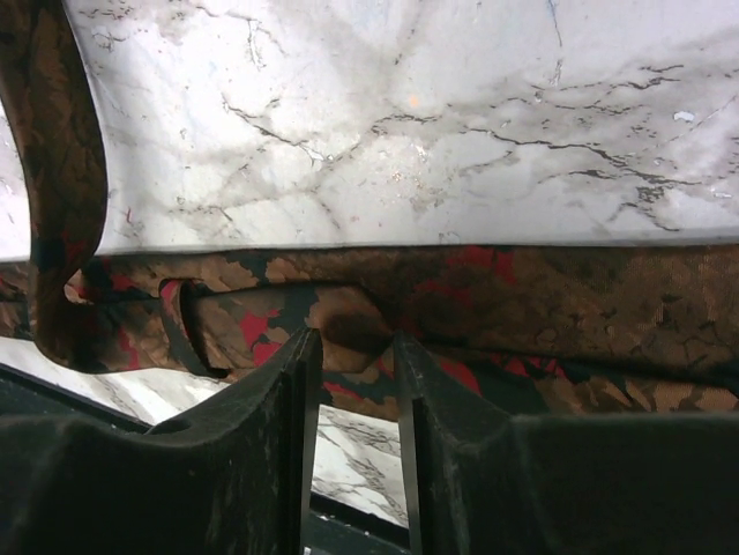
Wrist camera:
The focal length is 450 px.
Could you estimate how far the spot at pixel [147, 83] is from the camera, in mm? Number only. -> 148
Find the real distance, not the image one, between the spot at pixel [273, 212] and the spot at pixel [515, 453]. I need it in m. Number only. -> 0.136
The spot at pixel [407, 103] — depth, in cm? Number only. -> 11.9
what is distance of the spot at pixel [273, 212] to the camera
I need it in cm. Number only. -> 15.6
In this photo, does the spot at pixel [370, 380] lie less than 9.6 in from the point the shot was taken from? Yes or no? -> Yes.
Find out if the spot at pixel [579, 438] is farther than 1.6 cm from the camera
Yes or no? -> Yes.
